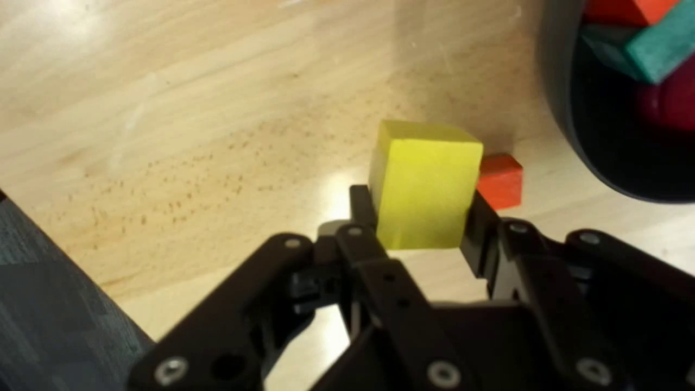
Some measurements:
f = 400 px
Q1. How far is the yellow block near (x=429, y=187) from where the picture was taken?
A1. 14.8cm

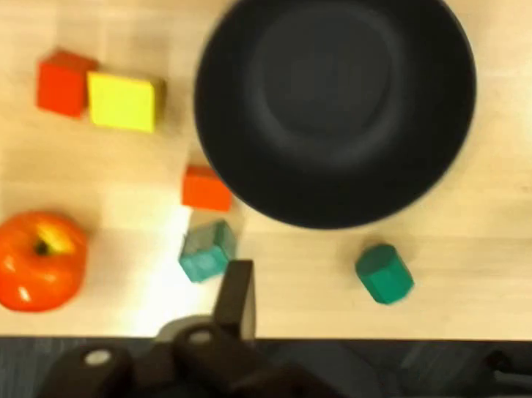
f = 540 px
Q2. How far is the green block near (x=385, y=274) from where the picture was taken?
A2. 43.5cm

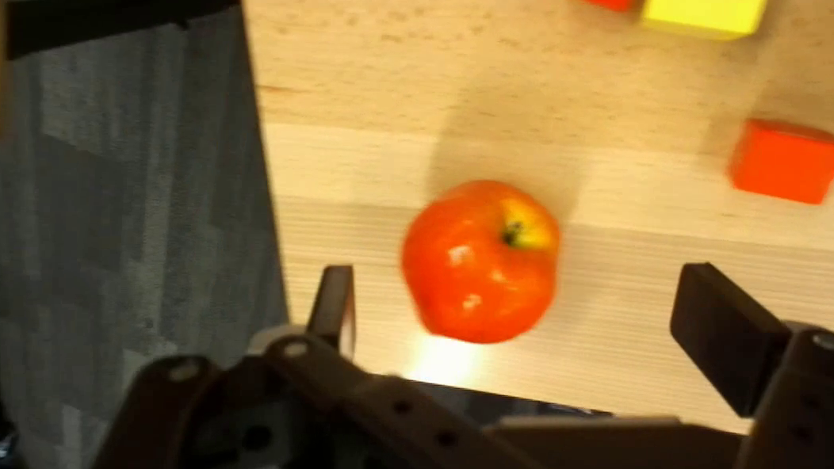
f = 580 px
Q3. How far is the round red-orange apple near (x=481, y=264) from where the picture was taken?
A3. 25.3cm

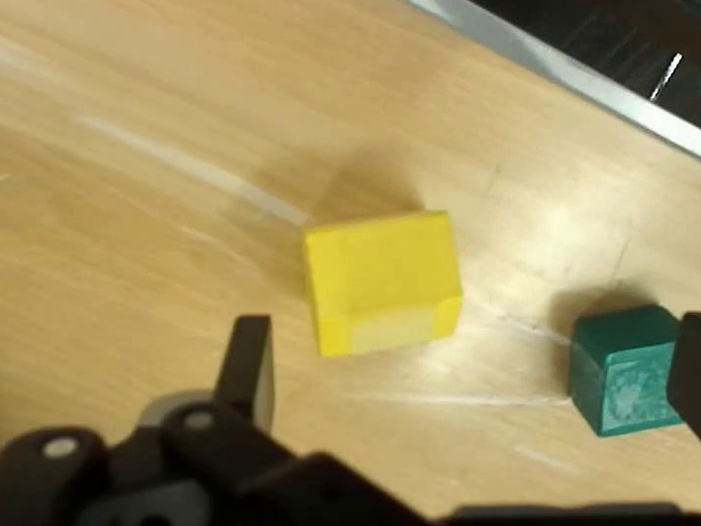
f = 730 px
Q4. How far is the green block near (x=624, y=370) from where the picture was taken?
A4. 23.3cm

